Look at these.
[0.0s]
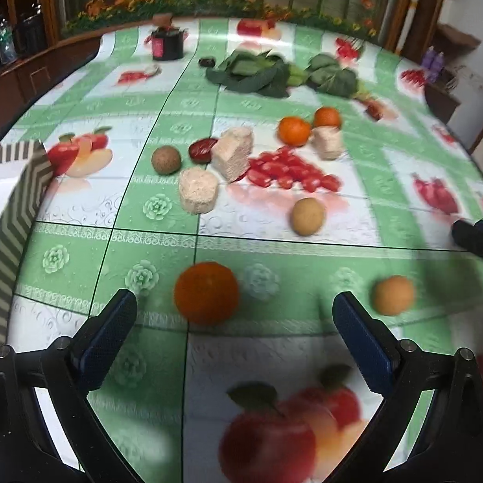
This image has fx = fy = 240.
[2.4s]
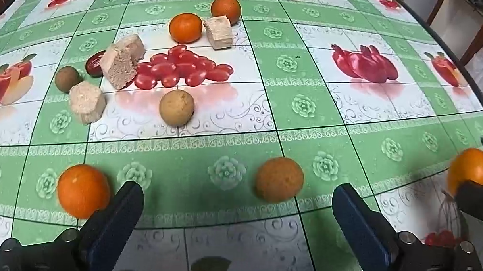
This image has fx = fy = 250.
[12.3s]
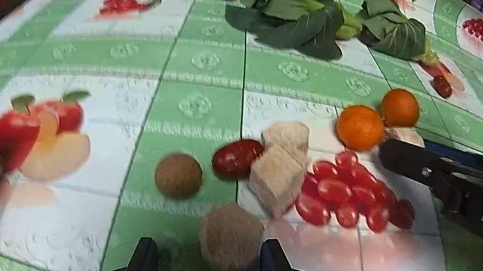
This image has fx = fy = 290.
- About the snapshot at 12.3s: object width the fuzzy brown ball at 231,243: 2.8 centimeters
